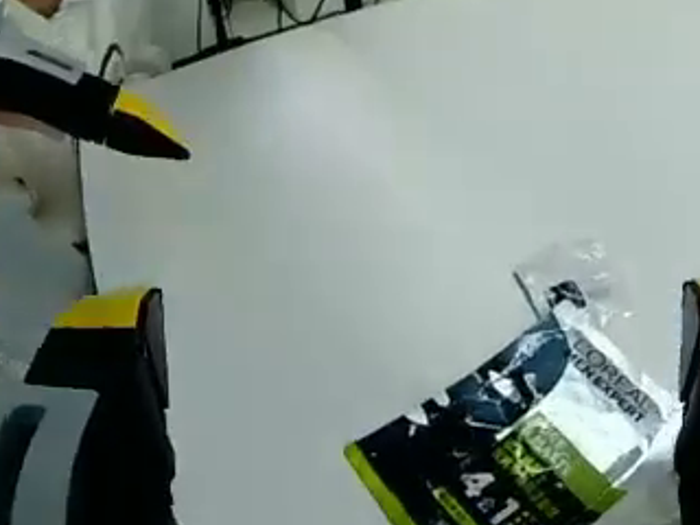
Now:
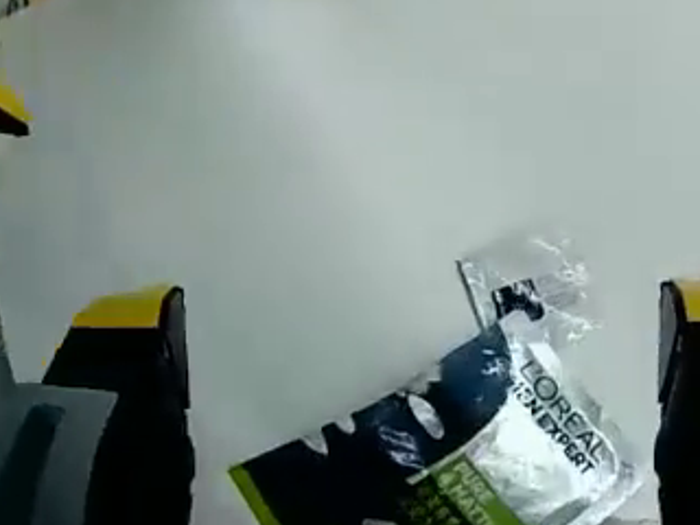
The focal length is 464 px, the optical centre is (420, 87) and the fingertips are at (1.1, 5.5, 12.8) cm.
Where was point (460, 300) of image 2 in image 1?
[518, 297]
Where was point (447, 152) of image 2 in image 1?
[494, 194]
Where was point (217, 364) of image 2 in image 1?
[310, 364]
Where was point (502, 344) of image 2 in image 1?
[556, 327]
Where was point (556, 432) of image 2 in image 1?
[609, 389]
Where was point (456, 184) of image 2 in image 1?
[504, 217]
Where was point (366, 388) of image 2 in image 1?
[451, 370]
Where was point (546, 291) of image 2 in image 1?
[585, 288]
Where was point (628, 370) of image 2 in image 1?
[659, 341]
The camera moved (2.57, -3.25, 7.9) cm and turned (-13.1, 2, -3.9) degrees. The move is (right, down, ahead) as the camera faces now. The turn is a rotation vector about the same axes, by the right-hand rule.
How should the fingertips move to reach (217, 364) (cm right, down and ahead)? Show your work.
Match in image 1: (310, 364)
Lens distortion: too large to triangulate
Depth ≈ 17.5 cm
Right of the camera ≈ -9.5 cm
Down from the camera ≈ 13.1 cm
From the fingertips = (right, down, depth) - fingertips = (-9.5, 13.1, 17.5) - (1.1, 5.5, 12.8) = (-10.6, 7.6, 4.7) cm
Would closing now pinch that exact spot? no
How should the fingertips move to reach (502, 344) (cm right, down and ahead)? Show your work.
Match in image 1: (556, 327)
Lens distortion: large, but it has little effect on this depth
Without the rotation = (556, 327) rotated by (13.1, -2, 3.9) degrees = (516, 211)
Shift in y = 211 - 344 = -133 px
Pixels from centre = 211 - 87 = 124 px
Depth = (focal length × move down - pixels from centre × move ahead) / shift = (464 × (-3.25) - 124 × 7.9) / (-133) = (-1508 - 979.6) / (-133) = -2487.6 / (-133) = 18.7 cm
Right of the camera ≈ 3.8 cm
Down from the camera ≈ 11.8 cm
From the fingertips = (right, down, depth) - fingertips = (3.8, 11.8, 18.7) - (1.1, 5.5, 12.8) = (2.7, 6.3, 5.9) cm
Would closing now pinch that exact spot? no
